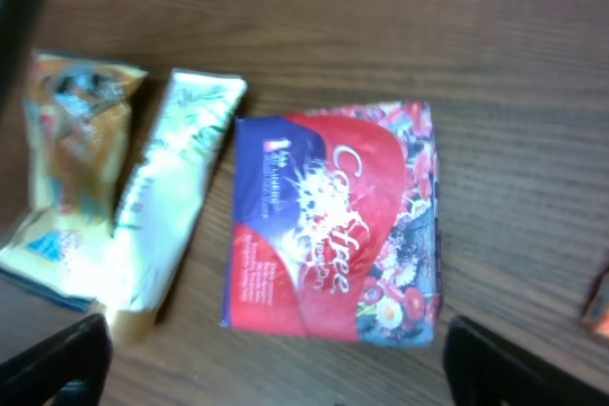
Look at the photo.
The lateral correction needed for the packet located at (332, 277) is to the right.
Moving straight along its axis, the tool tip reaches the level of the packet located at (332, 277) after 8.9 centimeters.
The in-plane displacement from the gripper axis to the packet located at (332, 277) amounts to 3.0 centimeters right and 4.7 centimeters down.
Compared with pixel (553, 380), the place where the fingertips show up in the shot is higher.
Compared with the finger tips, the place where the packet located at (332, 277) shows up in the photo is higher.
